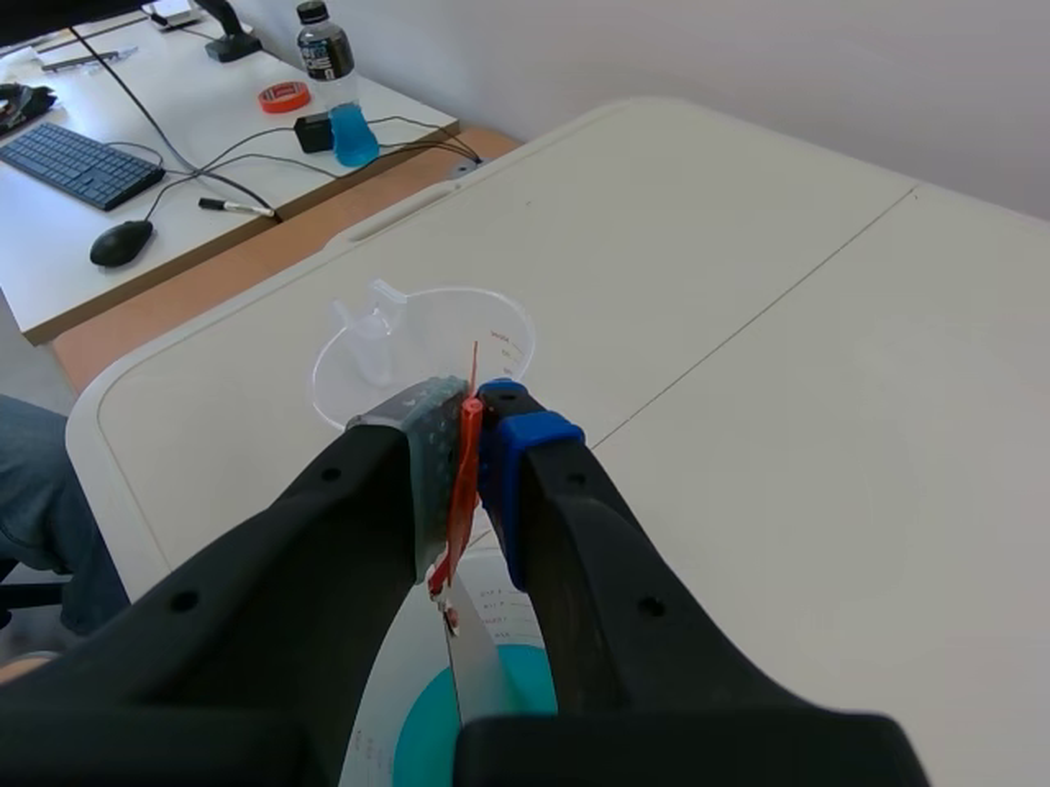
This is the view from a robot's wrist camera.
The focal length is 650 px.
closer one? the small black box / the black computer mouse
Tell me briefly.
The black computer mouse is nearer the lens.
